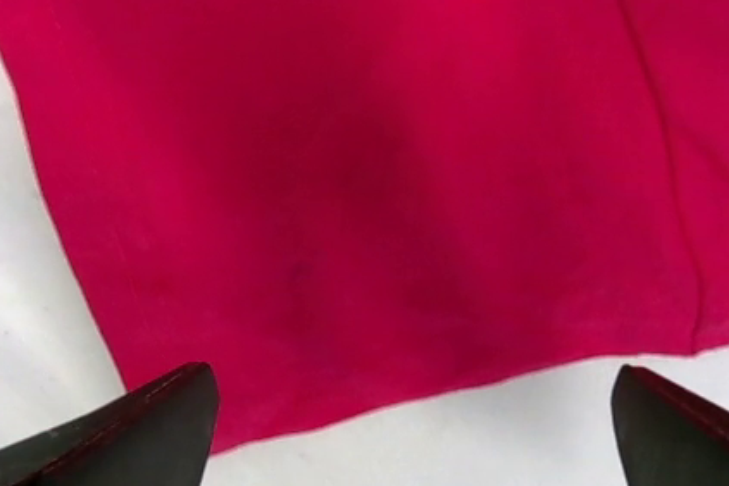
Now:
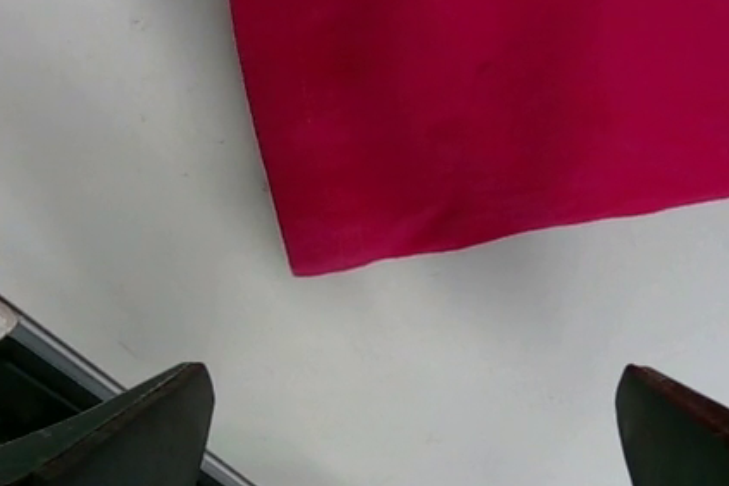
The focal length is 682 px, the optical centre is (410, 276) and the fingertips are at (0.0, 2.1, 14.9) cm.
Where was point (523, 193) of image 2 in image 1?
[366, 374]
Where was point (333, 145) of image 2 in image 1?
[175, 345]
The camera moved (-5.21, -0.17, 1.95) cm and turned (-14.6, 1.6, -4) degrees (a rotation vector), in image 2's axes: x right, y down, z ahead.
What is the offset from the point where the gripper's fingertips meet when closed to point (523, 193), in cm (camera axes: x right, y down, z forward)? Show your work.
Same point in image 1: (366, 374)
Lens distortion: small
Corrected for the turn = (366, 374) rotated by (14.6, -1.6, 4) degrees = (346, 195)
Shift in x = 346 - 523 = -177 px
Pixels from centre = 346 - 410 = -64 px
Depth = (focal length · move right - pixels from centre · move ahead) / shift = (682 · (-5.21) - (-64) · 1.95) / (-177) = (-3553.22 - (-124.8)) / (-177) = -3428.42 / (-177) = 19.4 cm
Right of the camera = (x - centre x) · depth / focal length = (523 - 410) · 19.4 / 682 = 3.2 cm
Down from the camera = (y - centre y) · depth / focal length = (193 - 276) · 19.4 / 682 = -2.4 cm
Offset = (right, down, depth) - fingertips = (3.2, -2.4, 19.4) - (0.0, 2.1, 14.9) = (3.2, -4.5, 4.5) cm
Between the fingers? no
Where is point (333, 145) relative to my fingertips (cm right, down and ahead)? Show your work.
Same point in image 1: (175, 345)
Lens distortion: small
Corrected for the turn = (175, 345) rotated by (14.6, -1.6, 4) degrees = (153, 152)
Shift in x = 153 - 333 = -180 px
Pixels from centre = 153 - 410 = -257 px
Depth = (focal length · move right - pixels from centre · move ahead) / shift = (682 · (-5.21) - (-257) · 1.95) / (-180) = (-3553.22 - (-501.15)) / (-180) = -3052.07 / (-180) = 17.0 cm
Right of the camera = (x - centre x) · depth / focal length = (333 - 410) · 17.0 / 682 = -1.9 cm
Down from the camera = (y - centre y) · depth / focal length = (145 - 276) · 17.0 / 682 = -3.3 cm
Offset = (right, down, depth) - fingertips = (-1.9, -3.3, 17.0) - (0.0, 2.1, 14.9) = (-1.9, -5.4, 2.1) cm
Between the fingers? no
